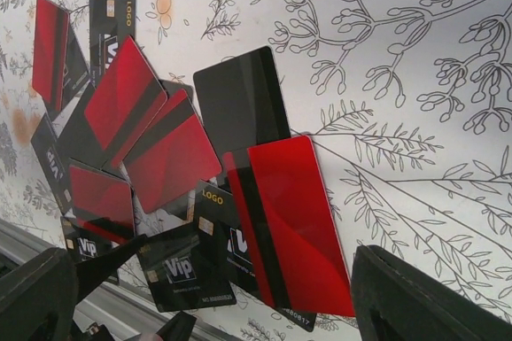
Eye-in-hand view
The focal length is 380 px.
The way the dark rectangle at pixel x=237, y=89 must go, vertically in the frame, to land at the black VIP card at pixel x=188, y=287 is down.
Considering only the image's vertical axis, the way the black printed card at pixel x=217, y=219 lies from the black VIP card at pixel x=188, y=287 is up.
Horizontal side of the fingertips where the black VIP card at pixel x=188, y=287 appears: left
